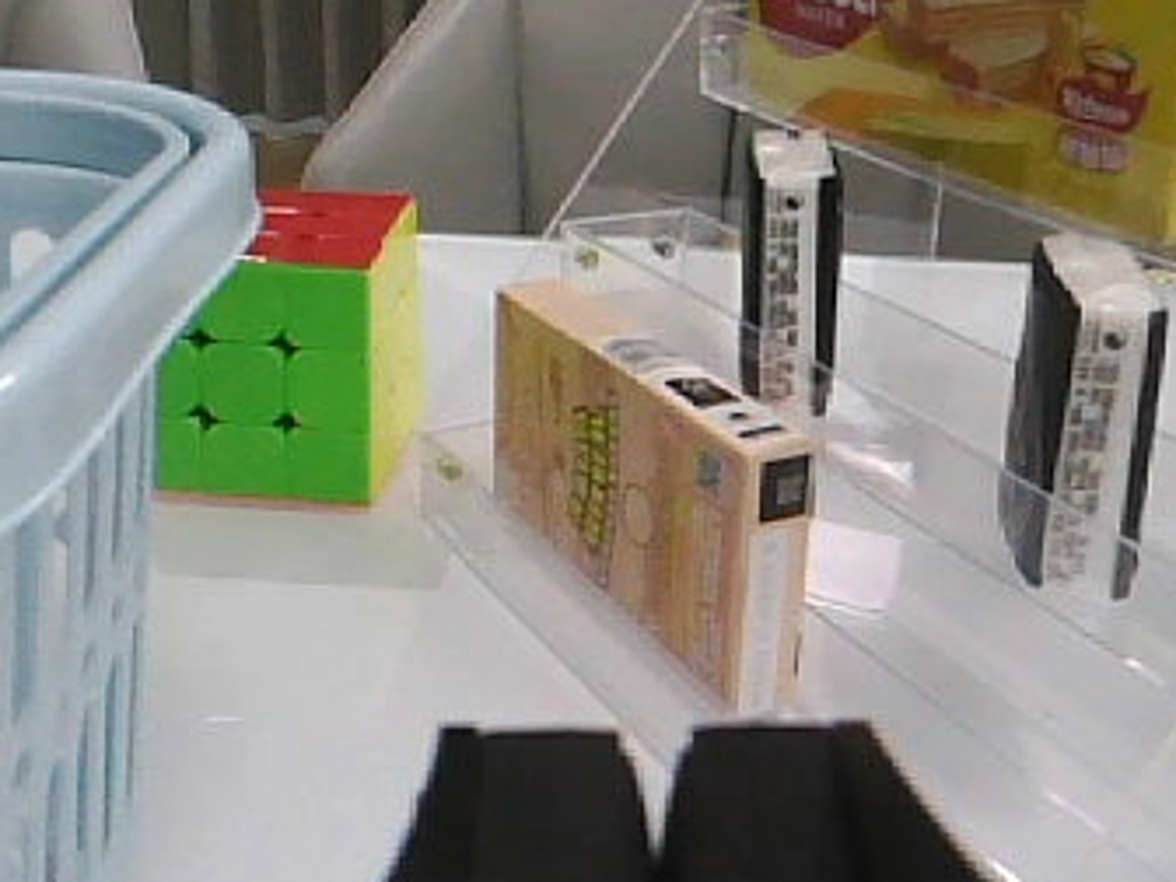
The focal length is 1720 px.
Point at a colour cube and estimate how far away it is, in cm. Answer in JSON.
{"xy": [288, 341], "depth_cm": 58.7}
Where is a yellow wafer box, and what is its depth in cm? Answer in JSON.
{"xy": [1020, 8], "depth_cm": 46.9}
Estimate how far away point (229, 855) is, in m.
0.430
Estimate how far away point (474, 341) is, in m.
0.778
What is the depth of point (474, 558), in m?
0.579
